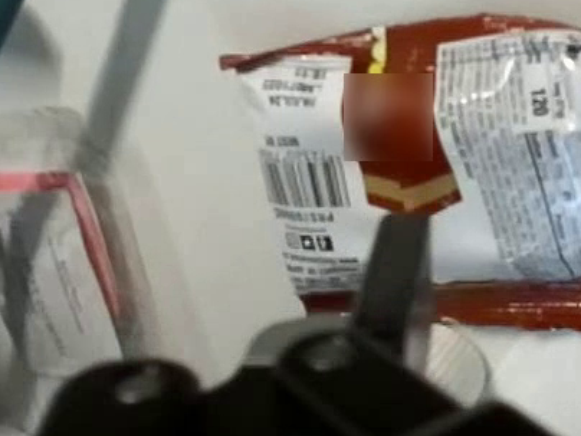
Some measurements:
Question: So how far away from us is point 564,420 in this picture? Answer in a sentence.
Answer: Point 564,420 sits 0.286 m from the camera.

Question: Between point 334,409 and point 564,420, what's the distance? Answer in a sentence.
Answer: The estimated distance from point 564,420 to point 334,409 is 0.194 m.

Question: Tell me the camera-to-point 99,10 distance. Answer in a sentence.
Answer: From where the picture was taken, point 99,10 is about 0.296 m away.

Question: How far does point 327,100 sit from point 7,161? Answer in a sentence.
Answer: Point 7,161 and point 327,100 are 0.112 m apart.

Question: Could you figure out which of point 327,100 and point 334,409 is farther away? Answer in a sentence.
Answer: When point 327,100 and point 334,409 are compared by camera distance, the farther is point 327,100.

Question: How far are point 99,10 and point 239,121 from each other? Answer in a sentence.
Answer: Between point 99,10 and point 239,121, the distance is 0.047 m.

